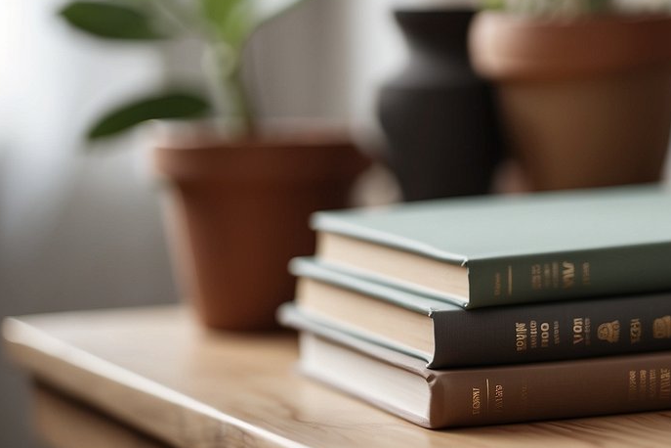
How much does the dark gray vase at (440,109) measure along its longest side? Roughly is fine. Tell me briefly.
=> close to 0.08 m
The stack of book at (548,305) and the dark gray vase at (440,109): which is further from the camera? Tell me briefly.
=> The farther one is the dark gray vase.
